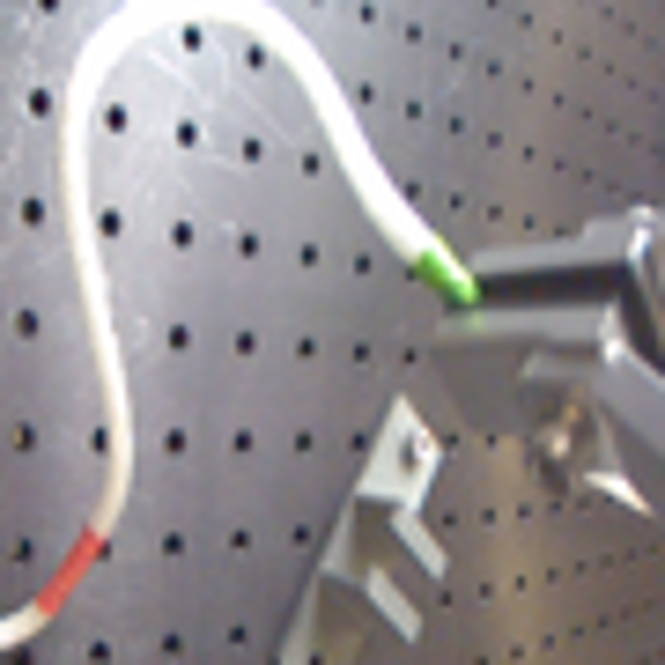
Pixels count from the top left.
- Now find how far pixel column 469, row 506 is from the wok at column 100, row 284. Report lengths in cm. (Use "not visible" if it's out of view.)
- not visible
